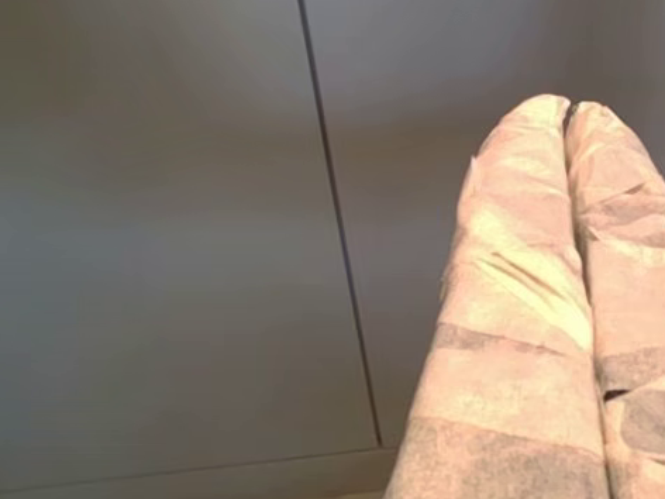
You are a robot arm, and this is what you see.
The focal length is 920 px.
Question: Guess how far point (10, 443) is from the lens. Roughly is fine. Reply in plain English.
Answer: From the viewpoint of this photo, point (10, 443) is 109 centimeters away.

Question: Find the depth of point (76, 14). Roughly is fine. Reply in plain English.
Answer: Relative to the camera, point (76, 14) sits at a depth of 65 centimeters.

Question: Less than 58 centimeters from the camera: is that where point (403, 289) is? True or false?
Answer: false

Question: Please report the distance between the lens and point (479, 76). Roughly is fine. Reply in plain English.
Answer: The z-distance from the camera to point (479, 76) is 70 centimeters.

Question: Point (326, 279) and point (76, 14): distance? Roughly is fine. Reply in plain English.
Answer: distance from point (326, 279) to point (76, 14) is roughly 35 centimeters

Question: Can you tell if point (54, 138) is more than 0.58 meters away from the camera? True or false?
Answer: true

